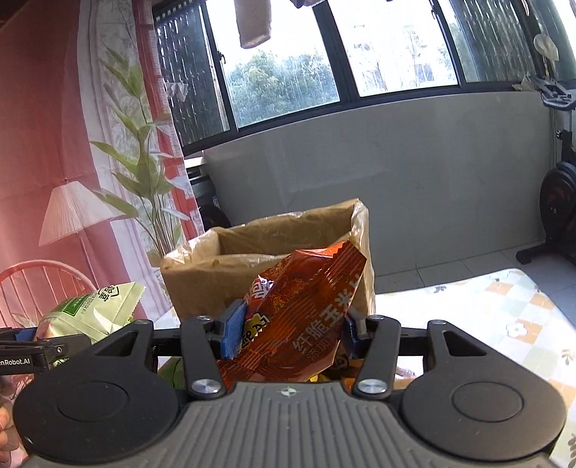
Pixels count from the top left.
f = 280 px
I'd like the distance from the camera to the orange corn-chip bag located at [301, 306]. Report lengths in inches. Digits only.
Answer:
4.6
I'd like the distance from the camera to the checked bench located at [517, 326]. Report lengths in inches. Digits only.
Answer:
13.1
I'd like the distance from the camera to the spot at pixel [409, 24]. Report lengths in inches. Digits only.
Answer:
49.3
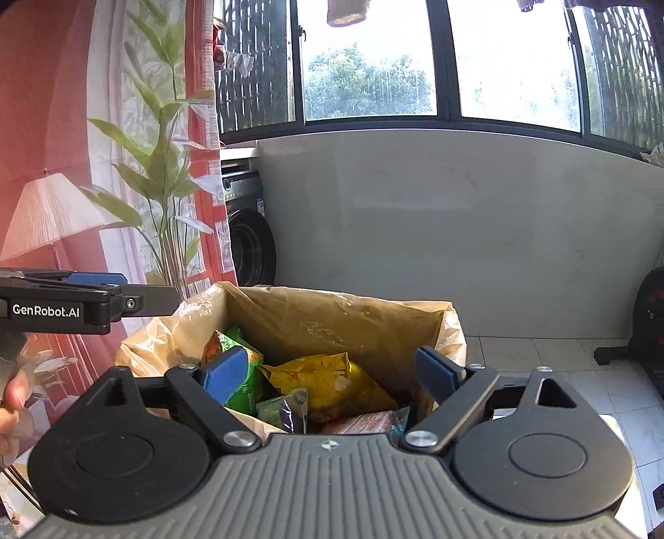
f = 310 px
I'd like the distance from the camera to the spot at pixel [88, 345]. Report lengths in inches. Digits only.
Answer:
18.4
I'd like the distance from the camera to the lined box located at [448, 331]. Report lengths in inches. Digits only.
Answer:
10.5
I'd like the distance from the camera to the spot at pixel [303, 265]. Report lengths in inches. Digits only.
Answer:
61.0
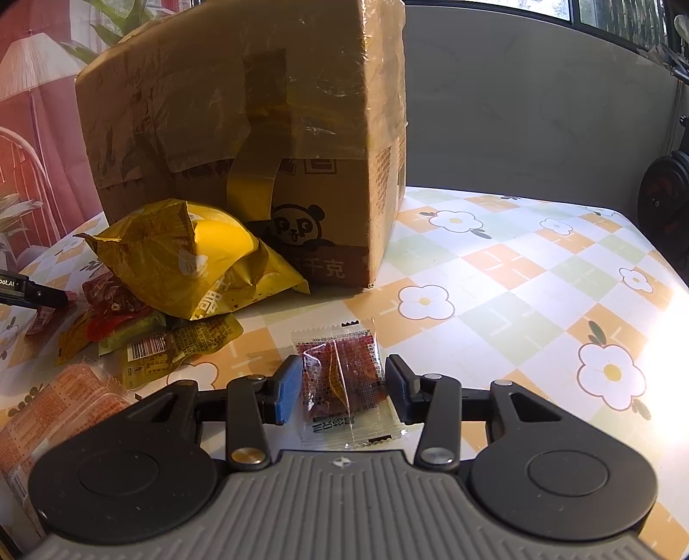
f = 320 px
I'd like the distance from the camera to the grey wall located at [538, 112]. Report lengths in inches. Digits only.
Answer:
41.4
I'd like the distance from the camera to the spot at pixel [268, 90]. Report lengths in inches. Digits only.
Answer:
6.2
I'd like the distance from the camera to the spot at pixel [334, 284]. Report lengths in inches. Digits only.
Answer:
9.2
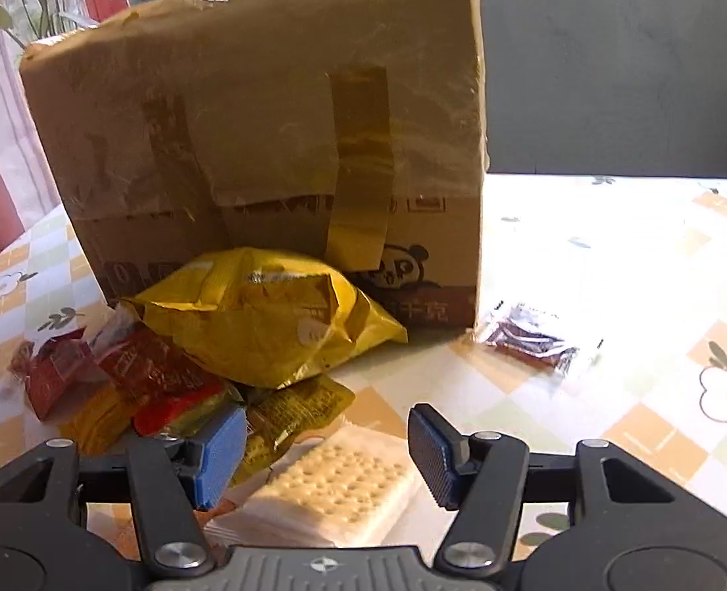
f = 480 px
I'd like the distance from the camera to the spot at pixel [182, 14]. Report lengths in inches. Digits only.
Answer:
8.0
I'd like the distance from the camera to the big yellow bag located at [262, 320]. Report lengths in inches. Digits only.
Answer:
8.6
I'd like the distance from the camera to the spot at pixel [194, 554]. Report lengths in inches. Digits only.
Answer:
2.2
